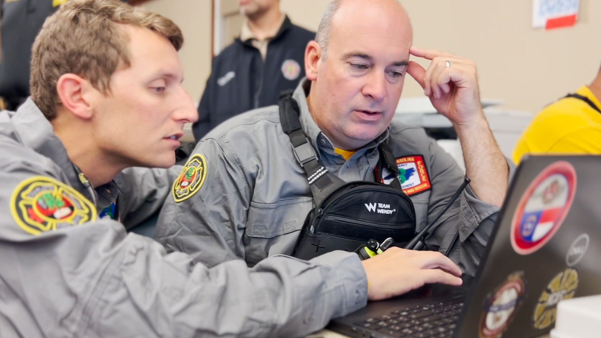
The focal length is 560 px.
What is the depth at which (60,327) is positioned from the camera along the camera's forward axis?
0.70 m

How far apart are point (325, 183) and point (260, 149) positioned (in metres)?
0.17

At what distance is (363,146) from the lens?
4.53ft

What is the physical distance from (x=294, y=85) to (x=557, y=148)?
1.13 m

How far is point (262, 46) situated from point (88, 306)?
2.04m

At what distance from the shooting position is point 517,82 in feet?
8.25

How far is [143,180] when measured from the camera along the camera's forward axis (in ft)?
4.34

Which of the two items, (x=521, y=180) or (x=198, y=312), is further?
(x=198, y=312)

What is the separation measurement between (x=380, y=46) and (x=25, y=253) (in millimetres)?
867

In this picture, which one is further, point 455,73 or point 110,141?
point 455,73

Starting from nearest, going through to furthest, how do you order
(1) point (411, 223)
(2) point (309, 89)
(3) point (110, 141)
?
(3) point (110, 141), (1) point (411, 223), (2) point (309, 89)

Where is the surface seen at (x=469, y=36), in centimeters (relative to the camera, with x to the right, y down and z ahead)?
(80, -63, 268)

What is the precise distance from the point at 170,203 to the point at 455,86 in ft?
2.34

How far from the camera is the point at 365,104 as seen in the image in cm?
129

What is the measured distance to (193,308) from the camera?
699 millimetres

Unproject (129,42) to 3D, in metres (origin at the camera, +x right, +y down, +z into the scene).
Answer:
(-0.31, -0.23, 1.01)

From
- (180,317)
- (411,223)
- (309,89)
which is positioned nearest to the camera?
(180,317)

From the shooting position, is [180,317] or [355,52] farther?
[355,52]

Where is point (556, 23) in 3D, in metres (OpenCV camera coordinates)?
(1.07, -0.61, 2.35)

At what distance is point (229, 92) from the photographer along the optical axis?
2.59m

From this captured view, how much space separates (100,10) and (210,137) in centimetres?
36

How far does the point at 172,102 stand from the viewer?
40.6 inches

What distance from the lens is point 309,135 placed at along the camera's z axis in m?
1.32
